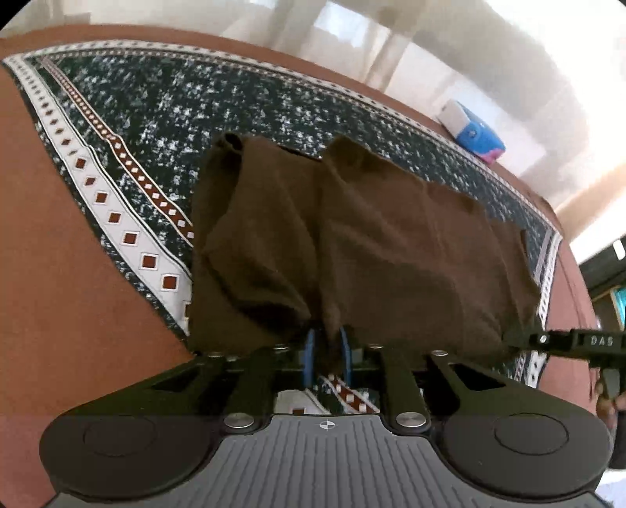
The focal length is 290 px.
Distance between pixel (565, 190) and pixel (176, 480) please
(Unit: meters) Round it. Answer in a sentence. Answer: It comes to 1.09 metres.
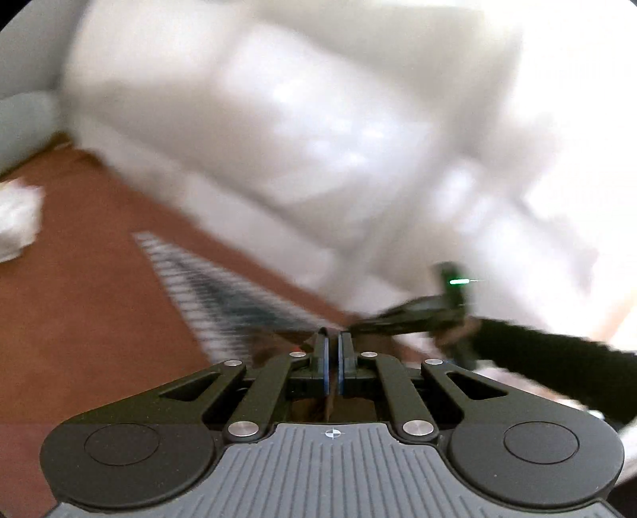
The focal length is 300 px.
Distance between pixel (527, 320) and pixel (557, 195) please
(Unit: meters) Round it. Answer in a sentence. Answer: It comes to 0.42 metres.
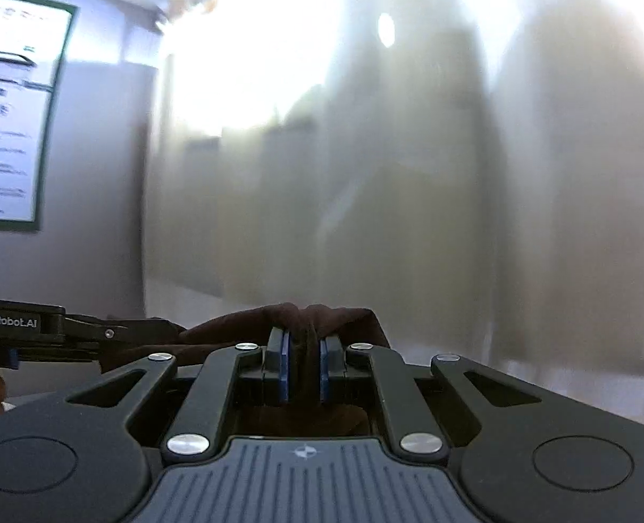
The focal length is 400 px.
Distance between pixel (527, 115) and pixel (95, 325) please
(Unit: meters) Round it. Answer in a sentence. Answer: It comes to 0.54 metres.
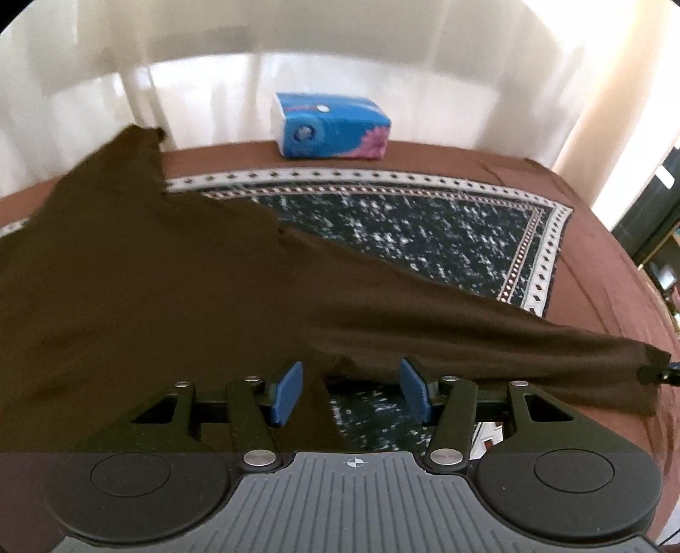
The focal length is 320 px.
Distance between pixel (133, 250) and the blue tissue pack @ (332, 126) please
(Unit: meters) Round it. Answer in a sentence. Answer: It comes to 0.24 metres.
